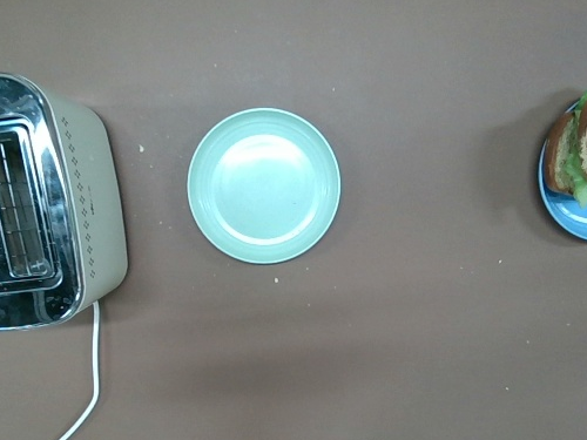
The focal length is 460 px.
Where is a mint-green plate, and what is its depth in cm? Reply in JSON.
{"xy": [262, 171], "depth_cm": 60.0}
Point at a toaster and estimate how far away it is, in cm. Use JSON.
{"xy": [12, 182], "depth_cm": 46.1}
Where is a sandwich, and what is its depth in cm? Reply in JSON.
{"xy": [586, 156], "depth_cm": 51.8}
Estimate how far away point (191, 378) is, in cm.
66.4
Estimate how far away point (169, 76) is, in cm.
58.4
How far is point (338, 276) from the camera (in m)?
0.633
